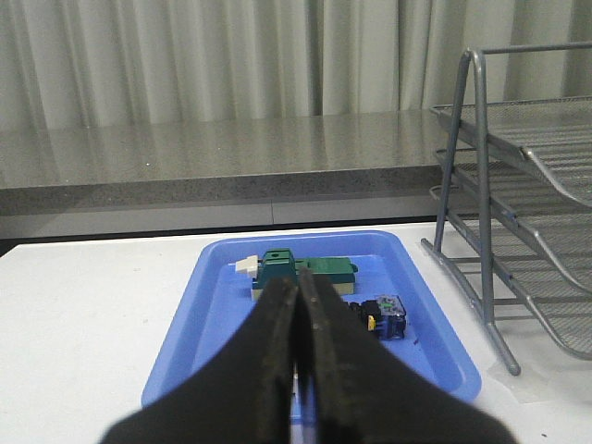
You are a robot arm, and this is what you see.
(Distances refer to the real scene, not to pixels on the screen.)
how far away is pixel column 251, row 18 from pixel column 163, row 68
=> 0.28 metres
At what distance from the camera does pixel column 275, row 217 appear?
=> 0.75 metres
How far back from the lens is pixel column 495, row 141?
=> 0.41 metres
